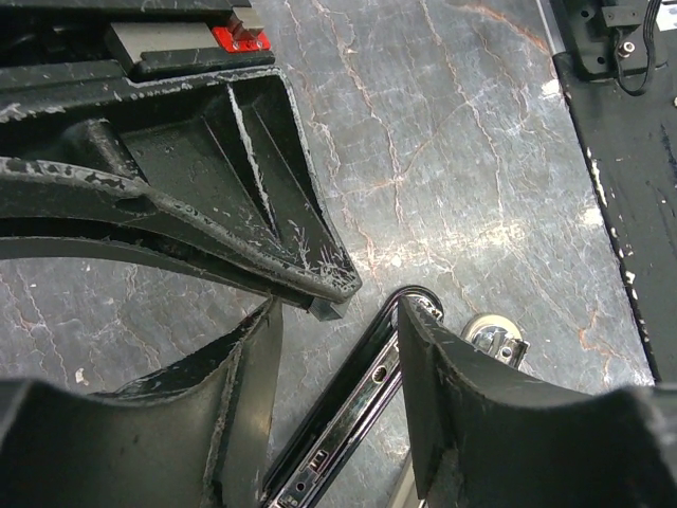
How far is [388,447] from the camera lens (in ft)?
0.81

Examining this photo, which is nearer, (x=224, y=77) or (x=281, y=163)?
(x=224, y=77)

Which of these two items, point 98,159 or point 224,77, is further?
point 224,77

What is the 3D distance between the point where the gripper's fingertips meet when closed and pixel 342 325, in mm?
113

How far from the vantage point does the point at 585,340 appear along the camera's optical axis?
268 millimetres

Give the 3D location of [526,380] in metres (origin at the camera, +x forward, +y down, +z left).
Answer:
(0.077, 0.023, -0.034)

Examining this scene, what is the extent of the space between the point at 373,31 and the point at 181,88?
9.60 inches

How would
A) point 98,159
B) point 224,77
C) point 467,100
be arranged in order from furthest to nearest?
point 467,100 > point 224,77 > point 98,159

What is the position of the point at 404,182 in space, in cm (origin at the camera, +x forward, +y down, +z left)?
(28.2, -4.9, -4.0)

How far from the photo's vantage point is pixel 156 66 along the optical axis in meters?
0.10

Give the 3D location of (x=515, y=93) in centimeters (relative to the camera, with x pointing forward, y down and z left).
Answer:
(30.2, -11.8, -12.5)

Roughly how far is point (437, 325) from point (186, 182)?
3.18 inches

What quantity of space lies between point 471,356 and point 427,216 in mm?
194

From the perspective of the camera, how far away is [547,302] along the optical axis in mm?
271

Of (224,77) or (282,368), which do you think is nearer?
(224,77)

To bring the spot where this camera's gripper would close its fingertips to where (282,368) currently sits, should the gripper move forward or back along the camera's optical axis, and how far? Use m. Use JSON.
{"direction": "forward", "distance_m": 0.102}

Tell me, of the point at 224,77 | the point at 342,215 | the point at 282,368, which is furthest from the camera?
the point at 342,215

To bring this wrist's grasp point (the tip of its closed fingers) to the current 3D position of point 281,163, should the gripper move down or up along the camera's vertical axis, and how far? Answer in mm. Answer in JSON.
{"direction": "up", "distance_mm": 51}

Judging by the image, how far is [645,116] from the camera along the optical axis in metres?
0.30

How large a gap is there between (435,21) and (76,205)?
11.90 inches

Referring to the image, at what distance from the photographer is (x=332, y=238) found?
0.15 m

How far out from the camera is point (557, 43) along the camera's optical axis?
31.4 cm

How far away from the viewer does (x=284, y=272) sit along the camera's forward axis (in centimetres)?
13.0

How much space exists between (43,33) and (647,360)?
0.34 m

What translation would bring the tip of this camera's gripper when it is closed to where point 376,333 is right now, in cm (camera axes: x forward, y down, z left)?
(10.4, 2.9, -2.1)

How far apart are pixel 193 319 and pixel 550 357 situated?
0.744 ft

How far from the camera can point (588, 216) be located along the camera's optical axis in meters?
0.29
